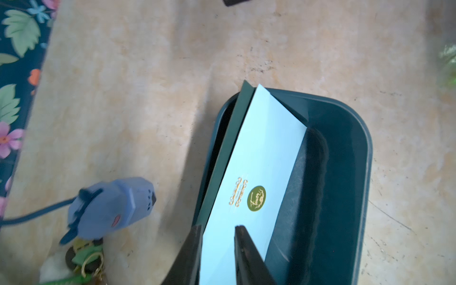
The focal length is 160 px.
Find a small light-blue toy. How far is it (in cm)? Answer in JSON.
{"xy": [110, 205], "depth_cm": 17.9}
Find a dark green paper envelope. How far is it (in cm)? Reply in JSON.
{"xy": [247, 90], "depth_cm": 16.5}
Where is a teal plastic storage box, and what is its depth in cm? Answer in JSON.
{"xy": [315, 245], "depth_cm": 20.7}
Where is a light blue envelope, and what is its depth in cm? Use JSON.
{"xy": [271, 133], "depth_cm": 18.8}
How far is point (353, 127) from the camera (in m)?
0.172
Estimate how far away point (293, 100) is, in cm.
18.8
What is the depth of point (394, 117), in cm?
22.0
